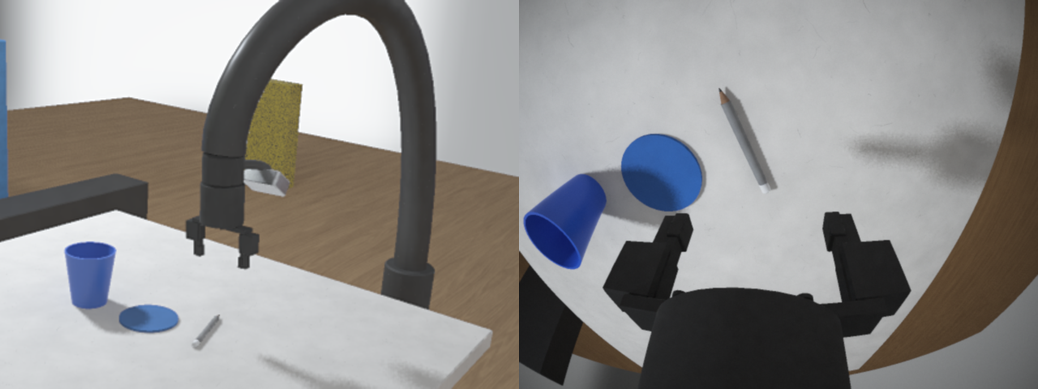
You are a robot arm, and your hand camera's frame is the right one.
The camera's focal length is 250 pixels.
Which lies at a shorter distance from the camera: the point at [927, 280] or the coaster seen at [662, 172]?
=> The coaster seen at [662, 172].
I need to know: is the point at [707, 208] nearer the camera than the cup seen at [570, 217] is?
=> No.
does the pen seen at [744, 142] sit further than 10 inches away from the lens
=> No.
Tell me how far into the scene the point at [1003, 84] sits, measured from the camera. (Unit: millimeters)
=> 178 millimeters.
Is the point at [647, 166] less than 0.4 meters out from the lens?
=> Yes.
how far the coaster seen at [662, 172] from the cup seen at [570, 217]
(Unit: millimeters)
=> 101 millimeters.
